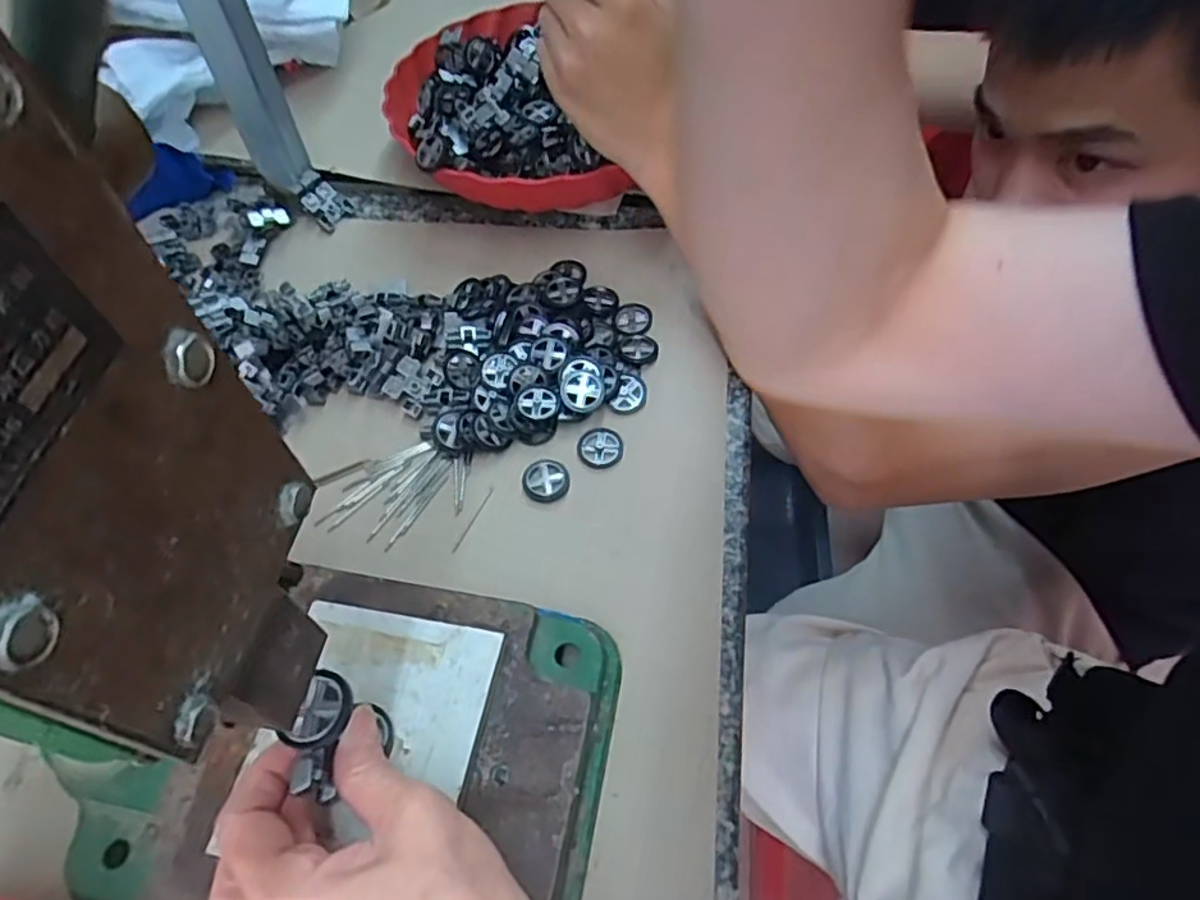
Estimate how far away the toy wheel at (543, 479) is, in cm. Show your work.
Edges: (521, 481), (570, 481)
True span ≈ 2.9 cm
Span in pixels = 570 − 521 = 49 px
Focal length ≈ 730 px
Depth = focal length × true span ÷ span in pixels = 730 × 2.9 ÷ 49 = 43.2 cm
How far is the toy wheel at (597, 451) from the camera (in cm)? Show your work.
Edges: (576, 448), (624, 448)
True span ≈ 2.9 cm
Span in pixels = 624 − 576 = 48 px
Depth = focal length × true span ÷ span in pixels = 730 × 2.9 ÷ 48 = 44.1 cm
